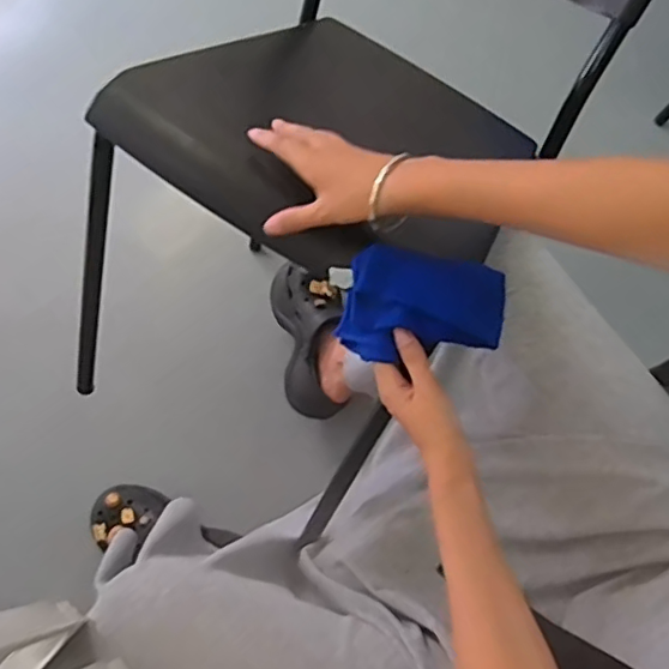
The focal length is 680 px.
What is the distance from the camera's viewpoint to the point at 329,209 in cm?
54.3

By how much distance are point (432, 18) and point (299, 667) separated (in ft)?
2.468

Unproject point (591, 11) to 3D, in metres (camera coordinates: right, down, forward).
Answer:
(0.278, -0.349, 0.730)

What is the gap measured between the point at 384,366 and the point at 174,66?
1.223 feet

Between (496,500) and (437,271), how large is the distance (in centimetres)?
23.8

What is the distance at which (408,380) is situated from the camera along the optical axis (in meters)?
0.558

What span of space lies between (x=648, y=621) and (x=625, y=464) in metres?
0.125

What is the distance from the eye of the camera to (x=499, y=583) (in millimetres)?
477

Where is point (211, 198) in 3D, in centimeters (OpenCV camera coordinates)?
(-11.3, -12.5, 62.0)

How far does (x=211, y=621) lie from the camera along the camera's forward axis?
0.548 metres

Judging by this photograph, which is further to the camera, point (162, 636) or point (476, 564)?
point (162, 636)

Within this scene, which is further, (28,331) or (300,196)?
(28,331)

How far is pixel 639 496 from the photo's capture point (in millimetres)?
568

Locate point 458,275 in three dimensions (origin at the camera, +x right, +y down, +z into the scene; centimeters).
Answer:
(10.3, -4.9, 56.2)

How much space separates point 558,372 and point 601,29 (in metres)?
0.392

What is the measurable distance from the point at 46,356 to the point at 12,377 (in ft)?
0.196

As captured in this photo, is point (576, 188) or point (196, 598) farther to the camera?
point (196, 598)

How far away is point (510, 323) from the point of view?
0.681 m

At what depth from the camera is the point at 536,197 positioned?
0.446 m

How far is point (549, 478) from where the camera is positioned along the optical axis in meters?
0.614

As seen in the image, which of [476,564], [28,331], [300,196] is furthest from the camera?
[28,331]

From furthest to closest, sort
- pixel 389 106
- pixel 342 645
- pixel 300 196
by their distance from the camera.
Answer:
pixel 389 106 → pixel 300 196 → pixel 342 645

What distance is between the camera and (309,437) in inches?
46.67
